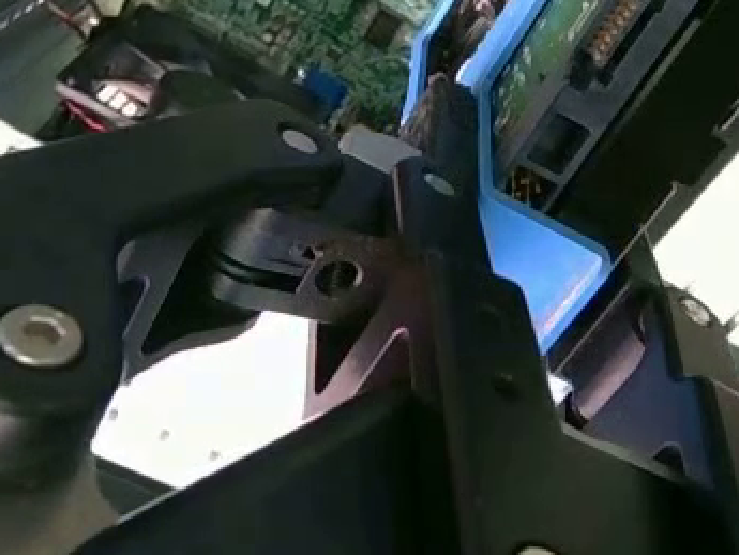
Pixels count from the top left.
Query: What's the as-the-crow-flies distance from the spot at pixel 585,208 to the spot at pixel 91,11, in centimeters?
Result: 33.1 cm
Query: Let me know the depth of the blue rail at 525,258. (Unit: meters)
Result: 0.132 m
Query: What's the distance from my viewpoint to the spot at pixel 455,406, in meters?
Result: 0.080 m
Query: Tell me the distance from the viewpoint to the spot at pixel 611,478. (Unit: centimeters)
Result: 8.8 cm
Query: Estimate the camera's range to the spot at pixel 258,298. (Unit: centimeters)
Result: 11.1 cm
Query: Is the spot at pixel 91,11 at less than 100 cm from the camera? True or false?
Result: true
